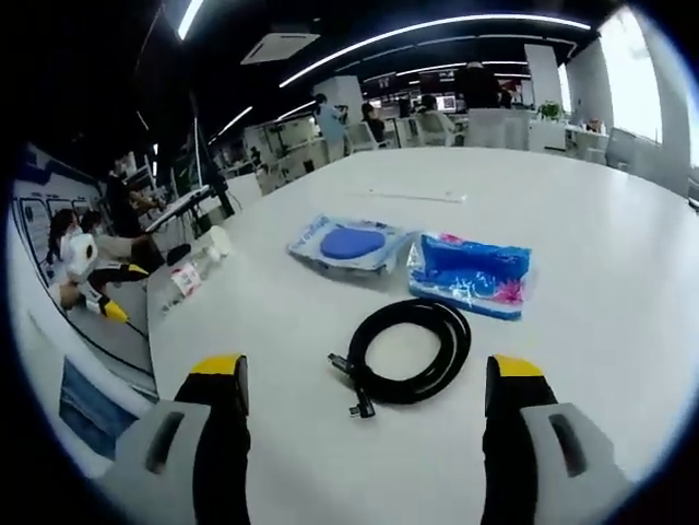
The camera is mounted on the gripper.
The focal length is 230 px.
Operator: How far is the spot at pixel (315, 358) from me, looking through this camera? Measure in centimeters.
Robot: About 20.2 centimeters.
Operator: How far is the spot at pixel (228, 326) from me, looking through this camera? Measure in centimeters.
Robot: About 26.2 centimeters.
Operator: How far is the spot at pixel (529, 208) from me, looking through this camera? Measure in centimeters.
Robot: About 33.4 centimeters.
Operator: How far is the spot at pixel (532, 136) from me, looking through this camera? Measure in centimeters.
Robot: About 216.4 centimeters.
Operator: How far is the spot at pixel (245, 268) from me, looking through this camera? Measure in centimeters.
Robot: About 38.5 centimeters.
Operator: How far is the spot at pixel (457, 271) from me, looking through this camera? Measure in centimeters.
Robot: About 23.5 centimeters.
